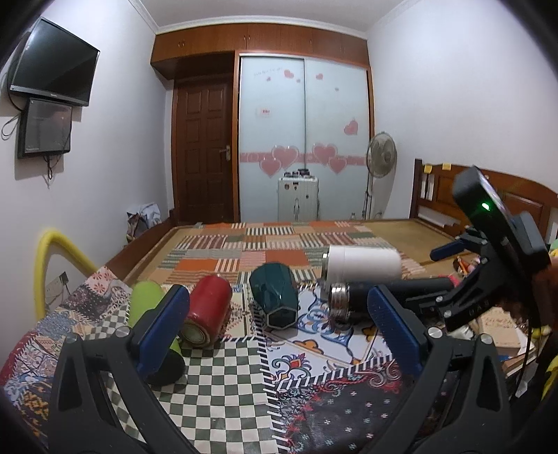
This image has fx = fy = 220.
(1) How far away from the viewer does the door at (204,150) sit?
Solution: The depth at the door at (204,150) is 2554 millimeters.
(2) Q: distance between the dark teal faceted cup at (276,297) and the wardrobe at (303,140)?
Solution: The estimated distance from the wardrobe at (303,140) to the dark teal faceted cup at (276,297) is 2096 millimeters.
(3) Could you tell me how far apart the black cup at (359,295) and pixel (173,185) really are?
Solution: The segment joining the black cup at (359,295) and pixel (173,185) has a length of 2903 millimeters.
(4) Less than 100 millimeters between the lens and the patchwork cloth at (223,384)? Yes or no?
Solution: No.
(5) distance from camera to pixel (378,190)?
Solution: The estimated depth of pixel (378,190) from the camera is 2201 millimeters.
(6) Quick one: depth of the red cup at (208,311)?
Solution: The estimated depth of the red cup at (208,311) from the camera is 241 millimeters.
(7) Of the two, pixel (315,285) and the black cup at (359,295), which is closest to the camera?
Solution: Weighing pixel (315,285) against the black cup at (359,295) for camera distance, the nearer is the black cup at (359,295).
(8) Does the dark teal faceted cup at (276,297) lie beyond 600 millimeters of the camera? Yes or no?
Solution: No.
